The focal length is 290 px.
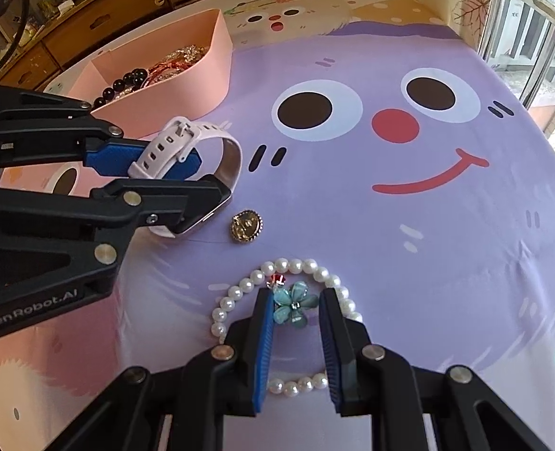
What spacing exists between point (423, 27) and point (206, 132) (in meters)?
0.273

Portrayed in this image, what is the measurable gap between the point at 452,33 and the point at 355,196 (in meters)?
0.240

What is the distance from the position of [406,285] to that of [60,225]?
15.4 cm

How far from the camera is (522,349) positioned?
0.105 meters

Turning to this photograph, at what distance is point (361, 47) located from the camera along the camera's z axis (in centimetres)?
22.6

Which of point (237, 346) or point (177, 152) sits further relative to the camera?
point (177, 152)

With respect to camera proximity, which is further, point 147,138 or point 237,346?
point 147,138

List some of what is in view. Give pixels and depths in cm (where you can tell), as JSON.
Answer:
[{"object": "pearl bracelet", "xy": [243, 290]}, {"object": "small gold brooch", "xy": [247, 228], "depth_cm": 16.6}]

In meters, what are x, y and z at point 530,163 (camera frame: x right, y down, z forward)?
(0.180, -0.044, 0.145)

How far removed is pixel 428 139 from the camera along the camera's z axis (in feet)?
0.560

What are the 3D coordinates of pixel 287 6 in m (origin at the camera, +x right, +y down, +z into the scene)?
(0.008, -0.278, 0.294)

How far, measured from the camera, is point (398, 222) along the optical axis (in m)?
0.153

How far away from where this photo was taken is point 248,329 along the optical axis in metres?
0.088

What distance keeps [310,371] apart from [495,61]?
146.2cm

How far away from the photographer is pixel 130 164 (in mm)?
126

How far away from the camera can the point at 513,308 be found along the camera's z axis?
0.382 ft

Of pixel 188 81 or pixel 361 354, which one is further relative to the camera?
pixel 188 81

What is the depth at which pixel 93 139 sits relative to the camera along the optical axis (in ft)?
0.362
